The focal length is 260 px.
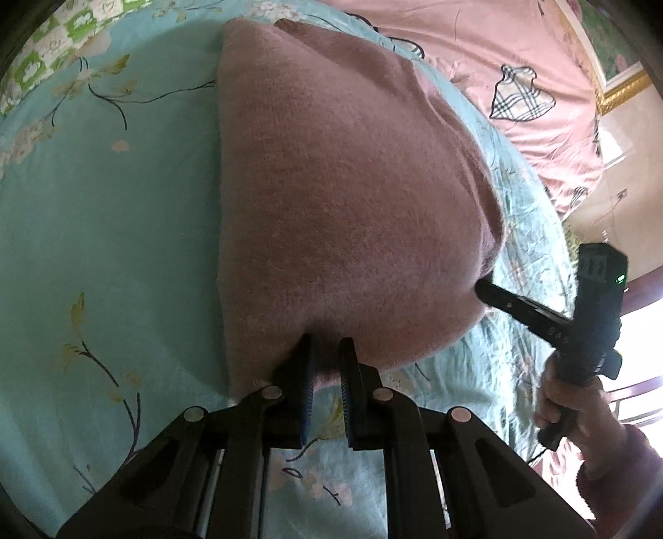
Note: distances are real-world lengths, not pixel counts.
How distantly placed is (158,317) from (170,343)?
1.4 centimetres

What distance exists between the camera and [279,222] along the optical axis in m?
0.105

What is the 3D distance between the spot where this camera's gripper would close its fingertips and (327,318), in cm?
2.3

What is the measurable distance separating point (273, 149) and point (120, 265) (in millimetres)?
96

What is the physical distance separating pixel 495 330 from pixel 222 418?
285 mm

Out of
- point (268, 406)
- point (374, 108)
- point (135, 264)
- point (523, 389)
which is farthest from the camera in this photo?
point (523, 389)

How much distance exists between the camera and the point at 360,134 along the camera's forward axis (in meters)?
0.123

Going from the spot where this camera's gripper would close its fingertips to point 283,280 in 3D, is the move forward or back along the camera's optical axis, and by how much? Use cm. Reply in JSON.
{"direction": "back", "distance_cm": 2.5}

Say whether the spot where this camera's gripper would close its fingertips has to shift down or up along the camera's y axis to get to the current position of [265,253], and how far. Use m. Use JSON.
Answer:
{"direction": "up", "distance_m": 0.046}

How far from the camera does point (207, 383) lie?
0.345 feet

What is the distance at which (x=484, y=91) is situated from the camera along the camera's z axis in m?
0.354

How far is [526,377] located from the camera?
10.27 inches

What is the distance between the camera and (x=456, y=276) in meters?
0.143

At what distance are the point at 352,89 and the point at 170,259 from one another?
156 millimetres

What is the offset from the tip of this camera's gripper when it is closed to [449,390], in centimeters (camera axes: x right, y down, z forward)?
(10.1, 5.7, 4.7)

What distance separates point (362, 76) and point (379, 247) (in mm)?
161

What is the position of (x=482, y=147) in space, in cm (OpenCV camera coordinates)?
(28.3, -23.8, 35.3)

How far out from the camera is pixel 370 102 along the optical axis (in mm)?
143

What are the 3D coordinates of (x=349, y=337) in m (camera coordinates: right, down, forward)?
(0.011, 0.028, 0.117)

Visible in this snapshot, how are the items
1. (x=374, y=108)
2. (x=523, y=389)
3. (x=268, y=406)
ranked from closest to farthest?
(x=268, y=406)
(x=374, y=108)
(x=523, y=389)

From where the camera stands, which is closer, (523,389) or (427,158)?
(427,158)

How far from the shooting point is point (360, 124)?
126 mm

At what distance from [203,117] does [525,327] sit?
17.36 inches

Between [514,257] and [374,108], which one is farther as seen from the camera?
[514,257]

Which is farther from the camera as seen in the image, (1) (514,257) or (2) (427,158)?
(1) (514,257)

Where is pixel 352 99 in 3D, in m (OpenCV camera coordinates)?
(0.016, -0.114, 0.133)

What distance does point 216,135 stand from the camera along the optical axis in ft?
0.456
